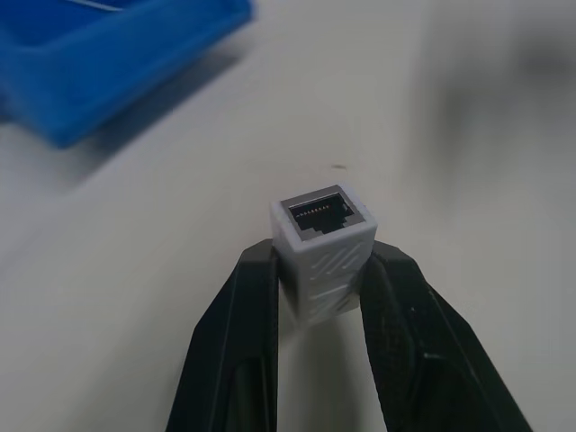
Depth comparison of the surface at <458, 334> and the surface at <378, 252>: the farther is the surface at <378, 252>.
The depth of the surface at <193, 34> is 0.160 m.
Seen from the camera, the tiny white boxy coupler at <323, 244> lies at a depth of 0.077 m.
Between the surface at <458, 334> and the tiny white boxy coupler at <323, 244>, the distance is 0.031 m.
Along the camera's viewing axis, the surface at <267, 317> is 0.067 m out.
